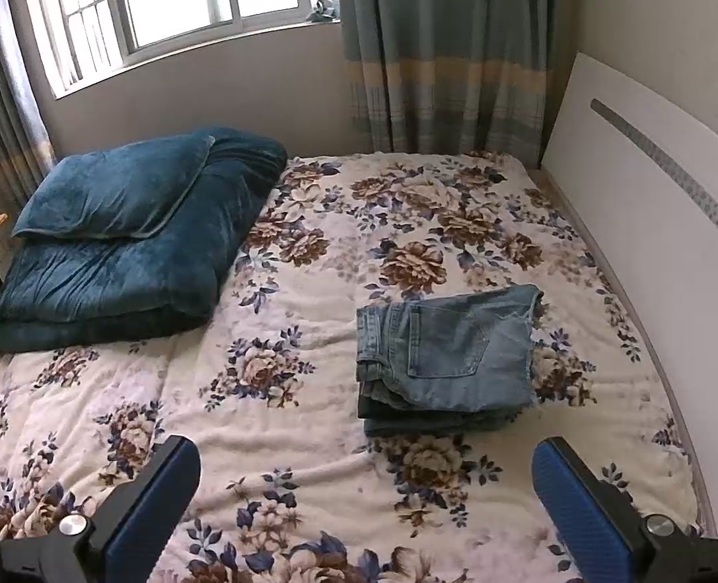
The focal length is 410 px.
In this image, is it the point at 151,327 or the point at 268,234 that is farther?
the point at 268,234

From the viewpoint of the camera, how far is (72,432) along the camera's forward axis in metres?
0.691

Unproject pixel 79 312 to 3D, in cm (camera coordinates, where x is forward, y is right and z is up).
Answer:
(87.8, -72.6, -4.2)

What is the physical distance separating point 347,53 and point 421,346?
3.891ft

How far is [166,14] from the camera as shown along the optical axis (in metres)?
1.369

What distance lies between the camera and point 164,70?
1426mm

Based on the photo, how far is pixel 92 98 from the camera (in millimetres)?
1478

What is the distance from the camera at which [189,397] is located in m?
0.758

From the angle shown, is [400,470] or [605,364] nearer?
[400,470]

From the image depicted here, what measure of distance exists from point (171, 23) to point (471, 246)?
64.38 inches

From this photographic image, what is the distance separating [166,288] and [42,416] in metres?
0.462

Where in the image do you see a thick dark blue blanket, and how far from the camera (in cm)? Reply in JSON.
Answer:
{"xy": [130, 261], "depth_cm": 89.7}

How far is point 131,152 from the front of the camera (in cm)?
106.7

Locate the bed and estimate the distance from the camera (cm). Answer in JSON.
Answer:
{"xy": [295, 532], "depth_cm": 55.6}

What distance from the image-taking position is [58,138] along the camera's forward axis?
1586 mm

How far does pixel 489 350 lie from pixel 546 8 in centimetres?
128.8

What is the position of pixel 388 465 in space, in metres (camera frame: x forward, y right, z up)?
(0.637, 0.050, -0.290)

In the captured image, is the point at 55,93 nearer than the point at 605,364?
No

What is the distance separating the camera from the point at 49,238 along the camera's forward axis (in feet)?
3.270
